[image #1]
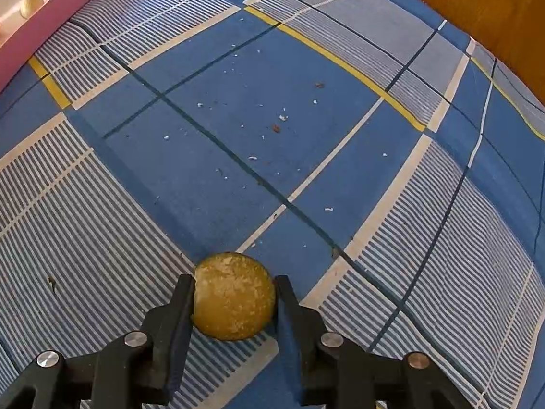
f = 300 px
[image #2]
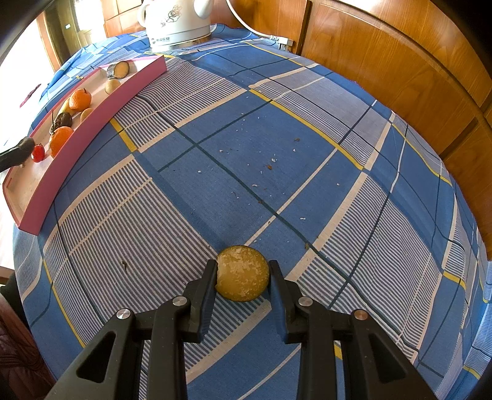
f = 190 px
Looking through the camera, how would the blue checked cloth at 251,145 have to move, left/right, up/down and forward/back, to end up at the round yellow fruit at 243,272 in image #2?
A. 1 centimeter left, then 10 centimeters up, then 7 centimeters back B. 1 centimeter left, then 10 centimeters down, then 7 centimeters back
B
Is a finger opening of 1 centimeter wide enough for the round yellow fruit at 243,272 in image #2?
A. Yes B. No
B
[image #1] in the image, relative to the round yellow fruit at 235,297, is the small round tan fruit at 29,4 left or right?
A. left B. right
A
